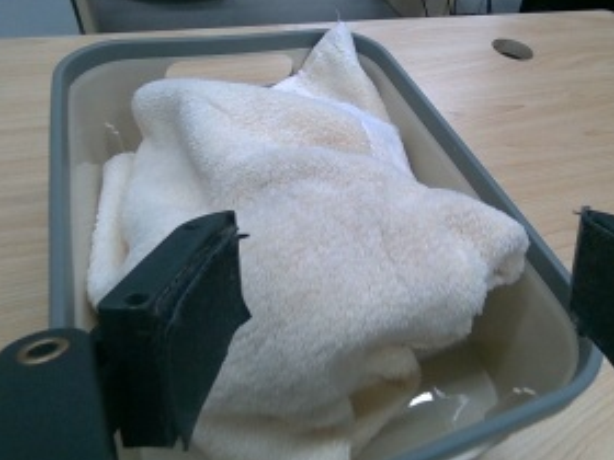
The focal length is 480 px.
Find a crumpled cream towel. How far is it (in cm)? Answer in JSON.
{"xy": [332, 246], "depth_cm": 16.7}
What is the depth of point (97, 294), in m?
0.183
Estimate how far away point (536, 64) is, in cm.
52.8
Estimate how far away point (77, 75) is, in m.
0.260
